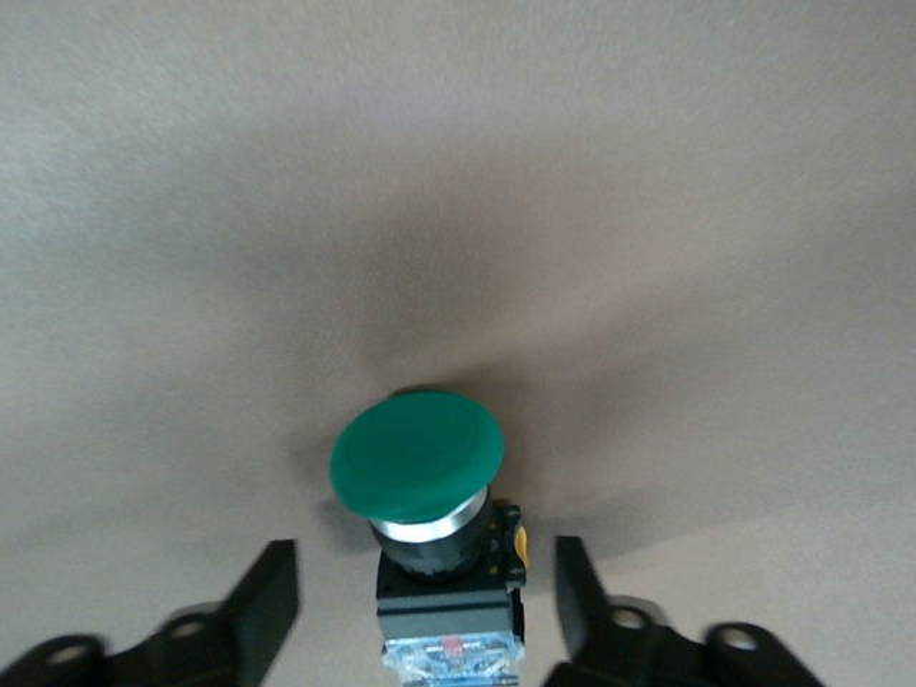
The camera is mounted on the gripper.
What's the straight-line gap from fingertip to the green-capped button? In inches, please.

2.4 inches

